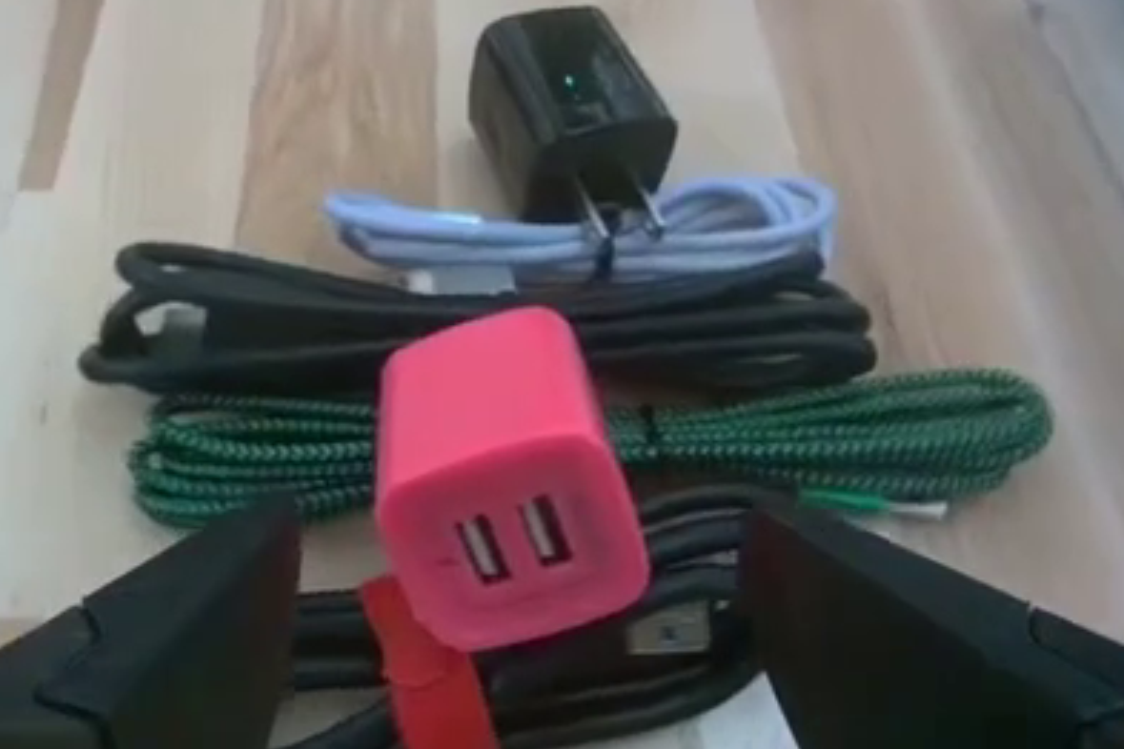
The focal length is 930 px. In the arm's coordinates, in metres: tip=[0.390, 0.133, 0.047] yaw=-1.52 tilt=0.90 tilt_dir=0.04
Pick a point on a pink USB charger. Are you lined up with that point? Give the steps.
Pink USB charger: pixel (510, 504)
Where the gripper would land, going straight down: (515, 576)
Error right in the picture ≈ -0.002 m
Error up in the picture ≈ 0.007 m
Picture right, in the arm's axes = (cos(yaw), sin(yaw)) = (cos(-1.52), sin(-1.52)) = (0.051, -0.999)
Picture up, in the arm's axes = (-sin(yaw), cos(yaw)) = (0.999, 0.051)
Move = error right × picture right + error up × picture up = -0.002 × (0.051, -0.999) + 0.007 × (0.999, 0.051) = (0.007, 0.002) m
New position = tip + move = (0.390, 0.133) + (0.007, 0.002) = (0.397, 0.135) m
Length of the move = √(0.007² + 0.002²) = 0.007 m
Lined up (within 0.02 m)? 0.007 < 0.02, so yes
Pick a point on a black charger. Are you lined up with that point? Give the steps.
Black charger: pixel (573, 107)
Where the gripper would land, going straight down: (515, 576)
Error right in the picture ≈ 0.017 m
Error up in the picture ≈ 0.103 m
Picture right, in the arm's axes = (cos(yaw), sin(yaw)) = (cos(-1.52), sin(-1.52)) = (0.051, -0.999)
Picture up, in the arm's axes = (-sin(yaw), cos(yaw)) = (0.999, 0.051)
Move = error right × picture right + error up × picture up = 0.017 × (0.051, -0.999) + 0.103 × (0.999, 0.051) = (0.104, -0.012) m
New position = tip + move = (0.390, 0.133) + (0.104, -0.012) = (0.494, 0.121) m
Length of the move = √(0.104² + (-0.012)²) = 0.105 m
Lined up (within 0.02 m)? 0.105 ≥ 0.02, so no
